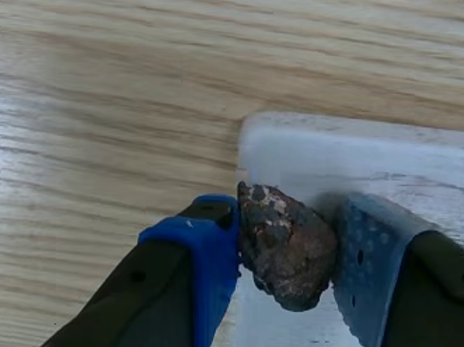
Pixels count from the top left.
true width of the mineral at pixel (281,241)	0.025 meters
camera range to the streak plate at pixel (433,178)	0.110 meters
